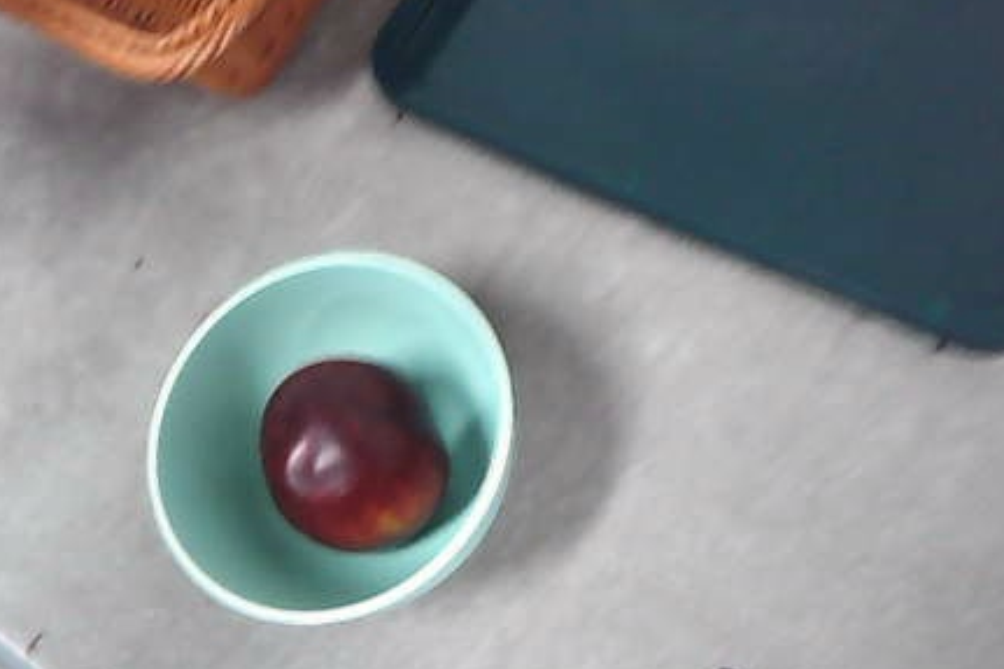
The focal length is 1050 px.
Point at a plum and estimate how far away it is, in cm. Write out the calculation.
Pixel: (352, 453)
Edges: (305, 366), (393, 543)
Size in pixels = √((393 - 305)² + (543 - 366)²) = 198 px
Actual size ≈ 6.2 cm
Distance = focal length × actual size / size in pixels = 1050 × 6.2 / 198 = 32.9 cm
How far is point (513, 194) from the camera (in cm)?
39.1
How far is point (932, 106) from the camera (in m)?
0.346
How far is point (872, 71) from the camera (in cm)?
35.7
